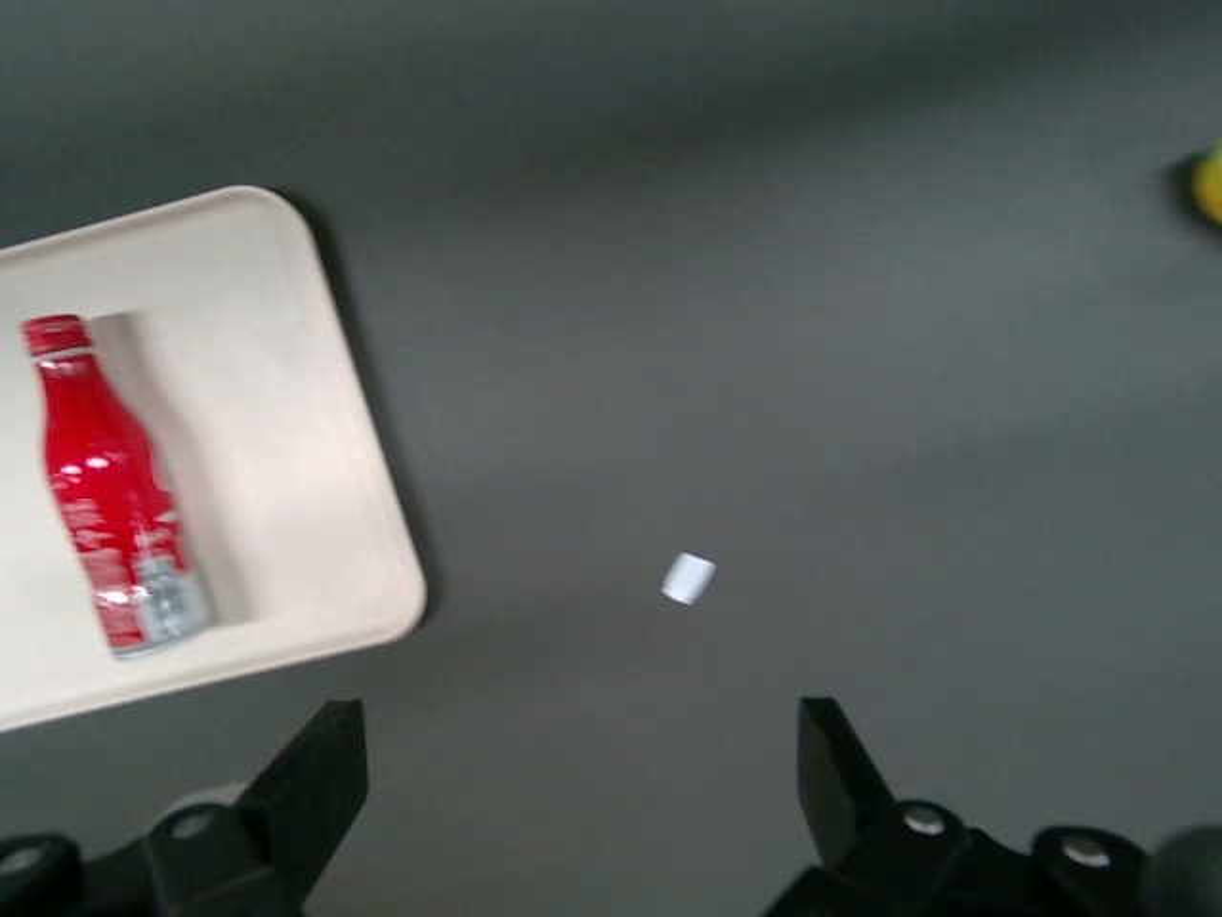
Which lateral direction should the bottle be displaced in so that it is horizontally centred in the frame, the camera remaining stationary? right
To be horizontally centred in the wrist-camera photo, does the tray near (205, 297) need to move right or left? right
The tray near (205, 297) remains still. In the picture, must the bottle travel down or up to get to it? up
